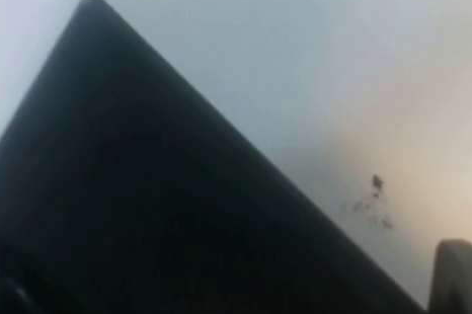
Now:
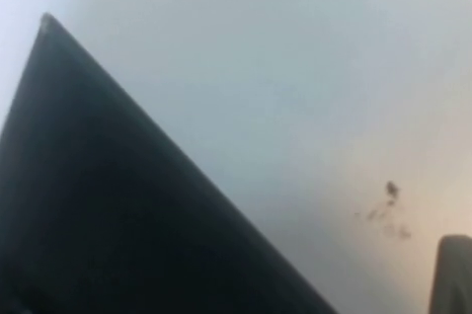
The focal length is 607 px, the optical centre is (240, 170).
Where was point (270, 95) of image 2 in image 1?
[262, 88]
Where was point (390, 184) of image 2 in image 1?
[375, 178]
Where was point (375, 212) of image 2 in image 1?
[360, 203]
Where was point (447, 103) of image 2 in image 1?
[431, 100]
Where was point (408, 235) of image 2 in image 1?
[391, 226]
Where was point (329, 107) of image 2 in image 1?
[319, 101]
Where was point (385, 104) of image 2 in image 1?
[372, 100]
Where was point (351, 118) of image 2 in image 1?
[340, 111]
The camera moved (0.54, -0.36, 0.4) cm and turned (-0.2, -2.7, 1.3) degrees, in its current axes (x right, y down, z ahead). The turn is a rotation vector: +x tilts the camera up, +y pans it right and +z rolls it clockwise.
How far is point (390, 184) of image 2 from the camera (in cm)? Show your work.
In image 1: (375, 178)
Lens distortion: small
Without the rotation = (375, 178) rotated by (0.2, 2.7, -1.3) degrees = (405, 173)
Parallax in x = 405 - 390 = 15 px
Pixels from centre = 405 - 240 = 165 px
Depth = (focal length * move right - pixels from centre * move ahead) / parallax = (607 * 0.54 - 165 * 0.4) / 15 = (327.78 - 66) / 15 = 261.78 / 15 = 17.5 cm
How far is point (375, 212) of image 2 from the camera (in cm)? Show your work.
In image 1: (360, 203)
Lens distortion: small
Without the rotation = (360, 203) rotated by (0.2, 2.7, -1.3) degrees = (391, 198)
Parallax in x = 391 - 375 = 16 px
Pixels from centre = 391 - 240 = 151 px
Depth = (focal length * move right - pixels from centre * move ahead) / parallax = (607 * 0.54 - 151 * 0.4) / 16 = (327.78 - 60.4) / 16 = 267.38 / 16 = 16.7 cm
